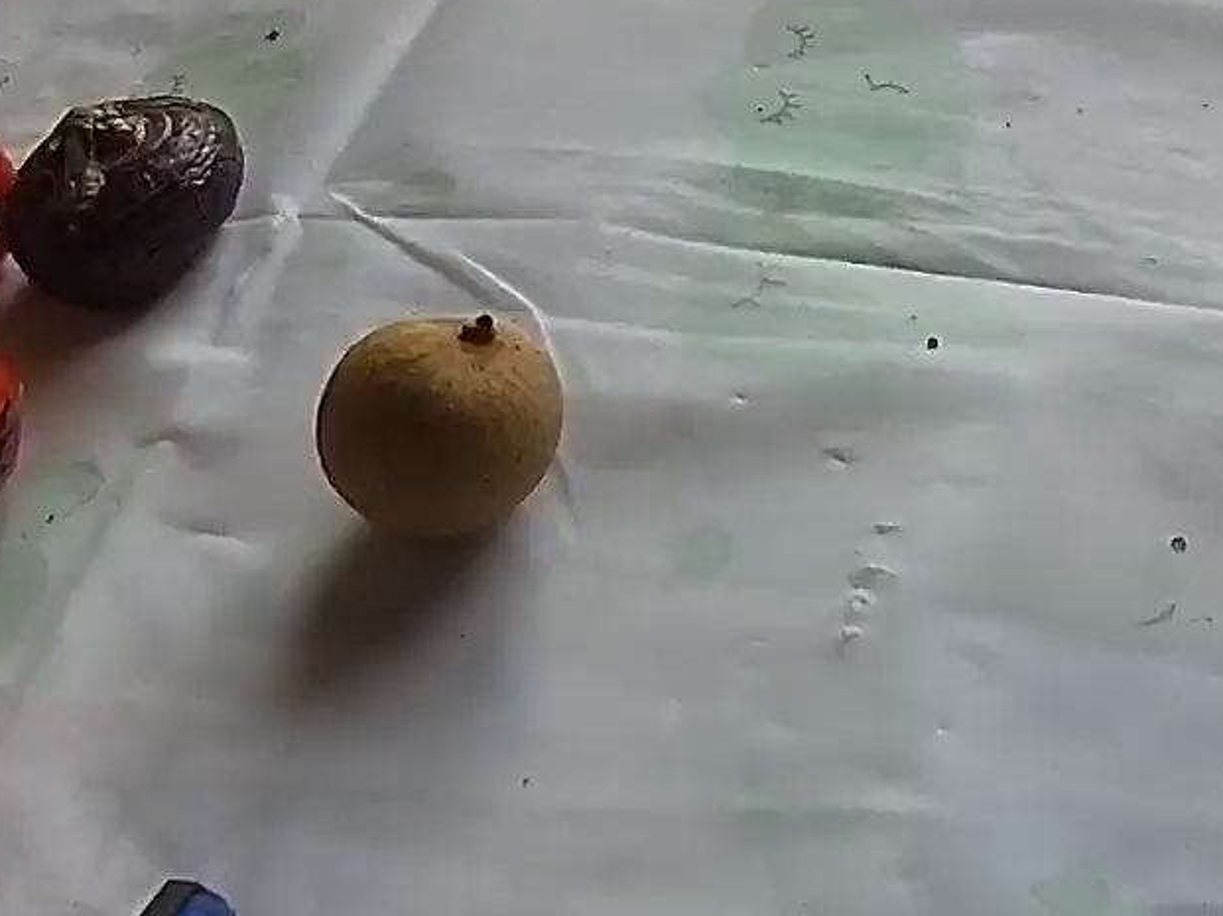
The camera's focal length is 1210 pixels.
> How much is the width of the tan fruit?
Roughly 29 millimeters.
